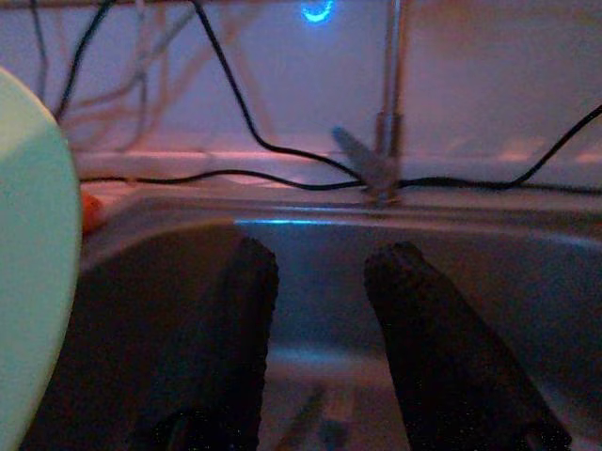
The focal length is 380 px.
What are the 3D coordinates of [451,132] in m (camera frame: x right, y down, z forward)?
(0.165, -0.100, 0.411)

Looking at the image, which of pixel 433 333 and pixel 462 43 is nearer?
pixel 433 333

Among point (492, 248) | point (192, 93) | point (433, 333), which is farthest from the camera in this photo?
point (192, 93)

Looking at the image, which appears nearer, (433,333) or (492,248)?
(433,333)

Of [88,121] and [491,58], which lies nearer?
[491,58]

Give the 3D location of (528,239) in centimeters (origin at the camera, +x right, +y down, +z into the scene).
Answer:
(20.2, 1.5, 33.2)

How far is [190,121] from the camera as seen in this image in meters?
0.44

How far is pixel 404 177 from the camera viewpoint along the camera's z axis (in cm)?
42.6

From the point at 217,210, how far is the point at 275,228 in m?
0.06

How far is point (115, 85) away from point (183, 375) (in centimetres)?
44.2

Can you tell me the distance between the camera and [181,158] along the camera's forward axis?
45.4 cm

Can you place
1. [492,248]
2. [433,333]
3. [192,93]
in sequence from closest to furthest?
[433,333] < [492,248] < [192,93]

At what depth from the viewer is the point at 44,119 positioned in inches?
5.26

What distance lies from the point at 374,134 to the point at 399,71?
82 millimetres

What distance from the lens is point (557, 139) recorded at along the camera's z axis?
398 millimetres

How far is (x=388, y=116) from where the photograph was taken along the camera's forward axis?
35.9 centimetres

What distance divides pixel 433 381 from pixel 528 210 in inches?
13.93

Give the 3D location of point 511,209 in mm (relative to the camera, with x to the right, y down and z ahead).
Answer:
(205, -12, 364)

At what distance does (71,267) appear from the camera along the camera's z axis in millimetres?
119

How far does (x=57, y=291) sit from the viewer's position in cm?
11.6

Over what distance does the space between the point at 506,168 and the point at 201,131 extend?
34.8 centimetres

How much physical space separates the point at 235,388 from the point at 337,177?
0.38m

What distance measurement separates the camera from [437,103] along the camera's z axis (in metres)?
0.40
